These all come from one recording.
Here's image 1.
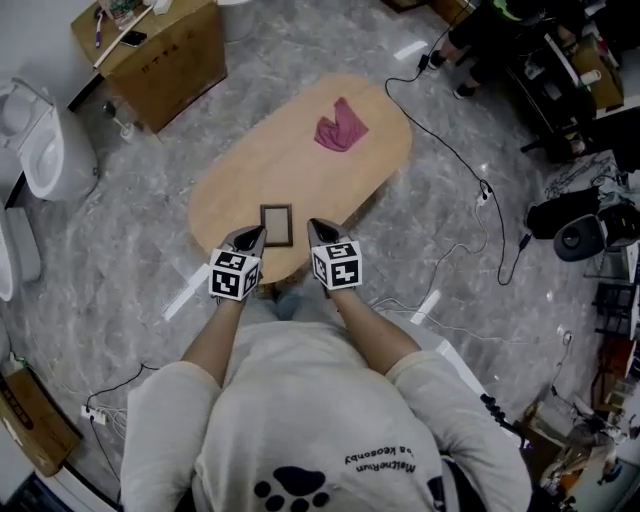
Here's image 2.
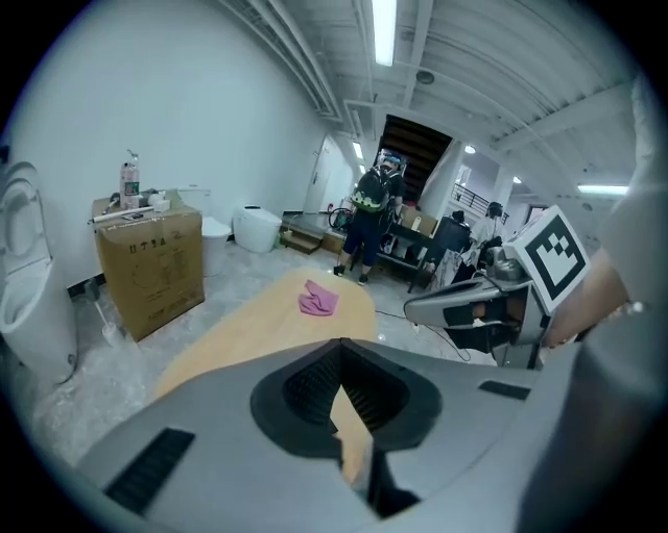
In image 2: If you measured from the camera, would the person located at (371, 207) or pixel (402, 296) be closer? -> Closer: the person located at (371, 207)
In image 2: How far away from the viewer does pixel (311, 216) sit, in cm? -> Roughly 407 cm from the viewpoint.
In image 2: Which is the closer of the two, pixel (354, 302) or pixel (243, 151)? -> Pretty sure it's pixel (354, 302).
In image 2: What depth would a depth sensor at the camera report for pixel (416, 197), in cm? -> Close to 367 cm.
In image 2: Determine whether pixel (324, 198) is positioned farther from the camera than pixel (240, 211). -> yes
